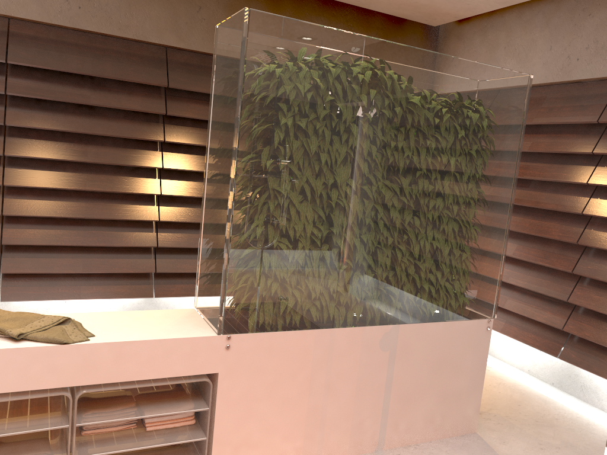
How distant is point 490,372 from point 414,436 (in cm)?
128

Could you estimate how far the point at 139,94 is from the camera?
3635 mm

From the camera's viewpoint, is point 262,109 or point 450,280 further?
point 450,280

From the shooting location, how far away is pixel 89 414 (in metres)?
1.90

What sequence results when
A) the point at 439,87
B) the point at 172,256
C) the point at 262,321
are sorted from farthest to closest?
the point at 172,256
the point at 439,87
the point at 262,321

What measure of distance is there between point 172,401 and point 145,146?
2.18 m

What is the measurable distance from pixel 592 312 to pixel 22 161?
12.3 ft

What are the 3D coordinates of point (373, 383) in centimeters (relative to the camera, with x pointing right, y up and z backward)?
(31, -70, -237)

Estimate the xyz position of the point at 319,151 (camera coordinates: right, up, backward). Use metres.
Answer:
(0.06, 0.30, -2.06)

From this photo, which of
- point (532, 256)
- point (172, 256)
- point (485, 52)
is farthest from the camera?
point (485, 52)

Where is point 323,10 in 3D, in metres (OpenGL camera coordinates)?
(0.16, 1.71, -4.15)

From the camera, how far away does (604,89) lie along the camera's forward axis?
3.32 meters

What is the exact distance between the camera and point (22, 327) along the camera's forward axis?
5.93 feet

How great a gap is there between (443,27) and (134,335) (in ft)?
12.9

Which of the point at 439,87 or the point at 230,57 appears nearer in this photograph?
the point at 230,57

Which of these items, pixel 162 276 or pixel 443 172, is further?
pixel 162 276

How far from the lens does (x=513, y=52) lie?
3.92m

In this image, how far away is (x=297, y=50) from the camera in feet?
6.41

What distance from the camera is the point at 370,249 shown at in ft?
7.35

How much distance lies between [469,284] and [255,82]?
4.60ft

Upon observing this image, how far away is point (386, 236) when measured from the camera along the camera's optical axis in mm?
2267

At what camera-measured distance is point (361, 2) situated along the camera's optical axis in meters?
3.91

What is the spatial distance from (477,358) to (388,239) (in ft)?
2.83
